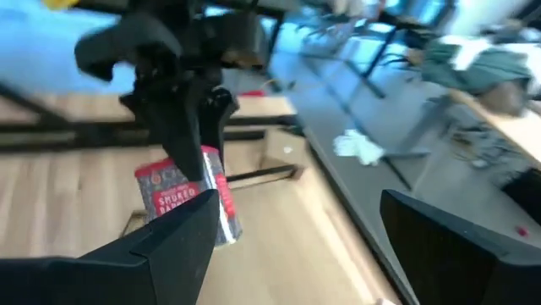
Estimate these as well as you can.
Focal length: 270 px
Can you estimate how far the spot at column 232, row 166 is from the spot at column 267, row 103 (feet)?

~1.0 feet

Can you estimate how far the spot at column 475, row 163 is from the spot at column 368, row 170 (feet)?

~4.9 feet

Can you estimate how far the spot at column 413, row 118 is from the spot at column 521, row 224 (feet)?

~4.6 feet

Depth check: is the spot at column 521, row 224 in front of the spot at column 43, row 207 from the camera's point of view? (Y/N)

N

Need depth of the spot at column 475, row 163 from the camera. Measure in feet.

~9.2 feet

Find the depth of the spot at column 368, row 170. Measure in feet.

~7.1 feet

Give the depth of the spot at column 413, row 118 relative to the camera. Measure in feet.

~10.3 feet

